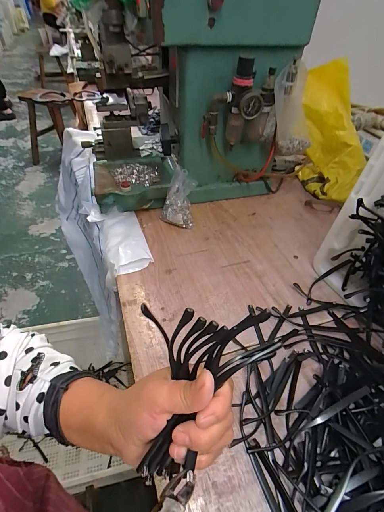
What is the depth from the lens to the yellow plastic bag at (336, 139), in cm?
69.7
